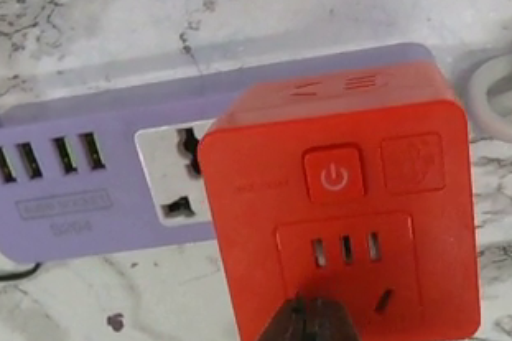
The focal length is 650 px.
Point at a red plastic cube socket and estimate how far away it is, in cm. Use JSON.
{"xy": [338, 173], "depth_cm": 13.7}
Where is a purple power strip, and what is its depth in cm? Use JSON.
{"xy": [56, 177], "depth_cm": 21.0}
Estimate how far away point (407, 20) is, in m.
0.214
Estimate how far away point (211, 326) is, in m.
0.271
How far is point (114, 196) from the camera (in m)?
0.213
